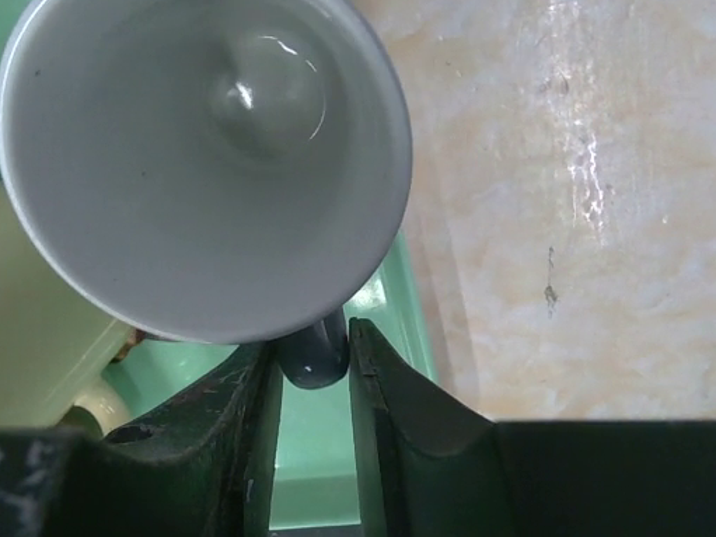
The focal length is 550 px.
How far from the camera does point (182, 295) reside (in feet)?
0.331

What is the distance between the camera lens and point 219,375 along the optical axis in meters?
0.102

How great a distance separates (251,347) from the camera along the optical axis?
11.9cm

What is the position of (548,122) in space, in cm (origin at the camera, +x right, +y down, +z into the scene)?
(5.8, -4.5, 16.9)

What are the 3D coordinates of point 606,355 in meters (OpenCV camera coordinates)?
(0.089, 0.031, 0.201)

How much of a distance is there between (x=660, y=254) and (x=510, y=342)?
57mm

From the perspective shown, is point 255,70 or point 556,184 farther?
point 556,184

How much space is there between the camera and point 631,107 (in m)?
0.165

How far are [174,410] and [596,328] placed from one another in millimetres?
158

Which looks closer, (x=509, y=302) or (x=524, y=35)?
(x=524, y=35)

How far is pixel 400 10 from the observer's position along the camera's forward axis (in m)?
0.160

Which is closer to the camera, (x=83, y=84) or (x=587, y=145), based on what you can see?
(x=83, y=84)

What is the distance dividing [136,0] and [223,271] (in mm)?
52

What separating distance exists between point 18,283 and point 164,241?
7.3cm

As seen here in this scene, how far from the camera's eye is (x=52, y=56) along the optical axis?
88 millimetres

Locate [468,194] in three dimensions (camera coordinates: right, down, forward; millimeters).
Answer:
(36, -24, 181)

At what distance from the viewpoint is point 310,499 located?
23.5 cm

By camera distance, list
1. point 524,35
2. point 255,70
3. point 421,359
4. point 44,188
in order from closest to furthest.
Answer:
point 44,188
point 255,70
point 524,35
point 421,359

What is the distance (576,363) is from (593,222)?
5.5 cm

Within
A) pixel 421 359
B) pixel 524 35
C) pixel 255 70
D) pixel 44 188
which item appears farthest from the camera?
pixel 421 359

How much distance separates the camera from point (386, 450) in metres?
0.077

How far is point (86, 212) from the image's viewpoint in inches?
3.84

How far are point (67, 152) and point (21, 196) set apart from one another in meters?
0.012
